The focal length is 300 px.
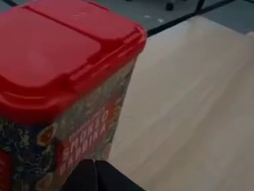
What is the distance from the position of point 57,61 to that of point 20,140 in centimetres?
2.4

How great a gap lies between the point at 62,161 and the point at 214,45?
239 millimetres

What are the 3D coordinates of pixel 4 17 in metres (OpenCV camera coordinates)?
(-0.040, -0.026, 0.095)

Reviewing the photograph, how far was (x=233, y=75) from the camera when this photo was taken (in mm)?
264

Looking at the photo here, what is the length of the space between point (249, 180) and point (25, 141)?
14.0 centimetres

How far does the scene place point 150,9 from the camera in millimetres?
2831

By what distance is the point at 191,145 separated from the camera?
187 mm

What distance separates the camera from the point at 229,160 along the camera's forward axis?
0.184 m

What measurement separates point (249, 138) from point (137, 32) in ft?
0.432

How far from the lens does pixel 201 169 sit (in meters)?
0.173

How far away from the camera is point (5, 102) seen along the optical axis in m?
0.070

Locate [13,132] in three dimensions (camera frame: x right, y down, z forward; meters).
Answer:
(-0.031, 0.010, 0.077)

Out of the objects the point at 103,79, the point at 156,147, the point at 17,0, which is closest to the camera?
the point at 103,79

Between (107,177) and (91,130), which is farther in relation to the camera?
(91,130)

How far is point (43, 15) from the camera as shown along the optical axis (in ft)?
0.336

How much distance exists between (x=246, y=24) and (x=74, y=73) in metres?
3.124

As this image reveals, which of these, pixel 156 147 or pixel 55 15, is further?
pixel 156 147

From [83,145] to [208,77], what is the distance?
169mm

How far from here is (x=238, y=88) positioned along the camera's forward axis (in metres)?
0.250

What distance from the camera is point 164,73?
245 millimetres

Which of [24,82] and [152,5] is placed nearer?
[24,82]

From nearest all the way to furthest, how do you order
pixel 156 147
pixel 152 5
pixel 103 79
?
pixel 103 79 < pixel 156 147 < pixel 152 5

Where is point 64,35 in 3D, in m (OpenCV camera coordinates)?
(-0.020, -0.019, 0.093)
